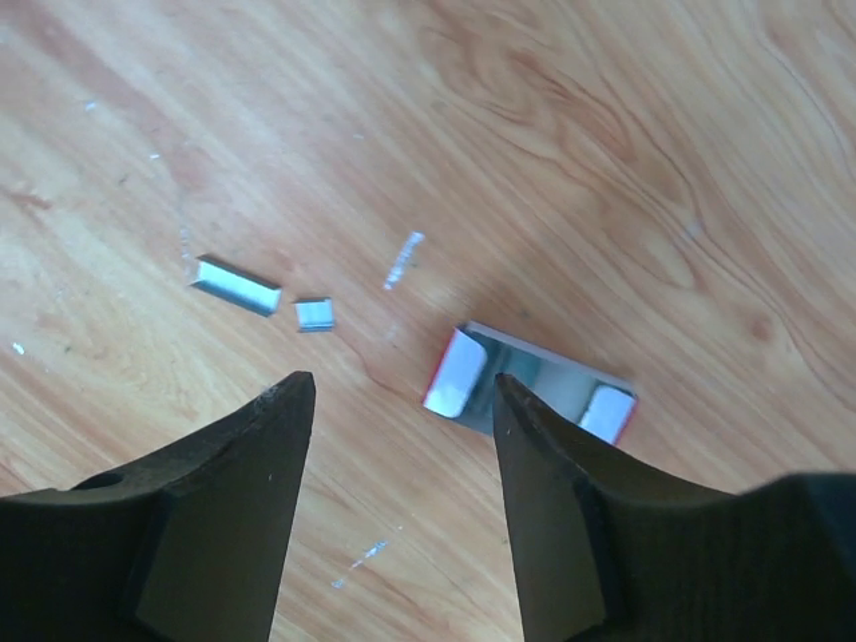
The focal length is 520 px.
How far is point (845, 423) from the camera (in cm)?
19.9
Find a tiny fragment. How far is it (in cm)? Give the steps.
Position in the image: (230, 284)
Opposite edges: (198, 270), (277, 303)
Span in the image = √((277 − 198)² + (303 − 270)²) = 86 px
Real span ≈ 3.5 cm
Depth = focal length × real span ÷ span in the image = 520 × 3.5 ÷ 86 = 21.2 cm
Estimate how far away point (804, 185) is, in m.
0.17
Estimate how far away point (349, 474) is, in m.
0.24
